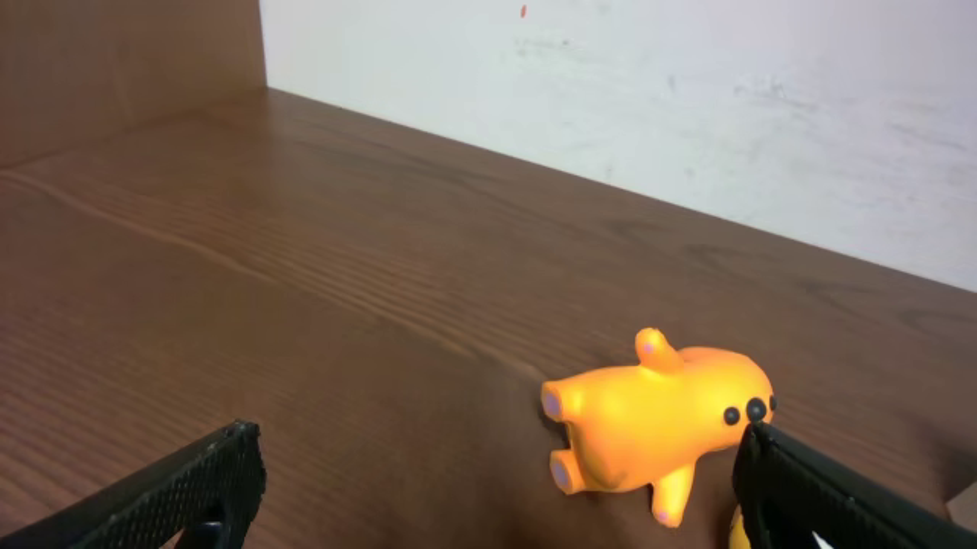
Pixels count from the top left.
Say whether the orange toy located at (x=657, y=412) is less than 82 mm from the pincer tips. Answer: no
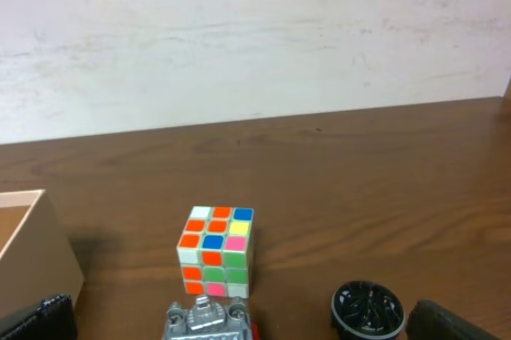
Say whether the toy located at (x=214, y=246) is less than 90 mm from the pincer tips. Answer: no
